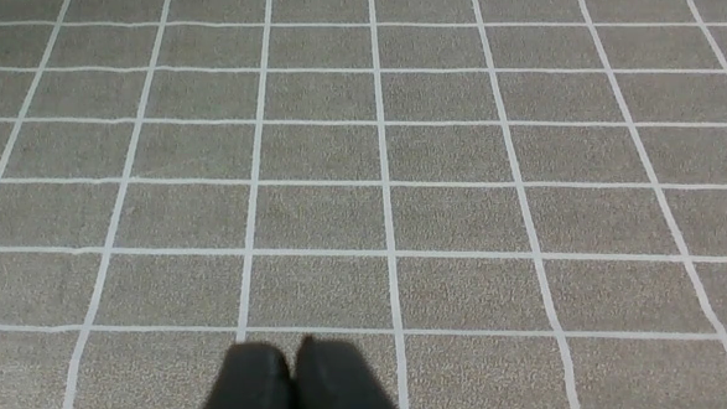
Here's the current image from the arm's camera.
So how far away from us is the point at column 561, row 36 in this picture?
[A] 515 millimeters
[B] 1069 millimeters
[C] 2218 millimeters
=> A
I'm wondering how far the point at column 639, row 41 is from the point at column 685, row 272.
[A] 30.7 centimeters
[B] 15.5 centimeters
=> B
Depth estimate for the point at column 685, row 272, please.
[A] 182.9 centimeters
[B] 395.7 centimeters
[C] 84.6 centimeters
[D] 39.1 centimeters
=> D
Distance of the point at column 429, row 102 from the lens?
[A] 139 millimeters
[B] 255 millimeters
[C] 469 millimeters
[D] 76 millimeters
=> C
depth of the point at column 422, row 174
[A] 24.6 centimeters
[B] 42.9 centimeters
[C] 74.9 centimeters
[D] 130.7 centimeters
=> B
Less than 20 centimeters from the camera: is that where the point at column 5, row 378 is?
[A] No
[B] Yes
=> A
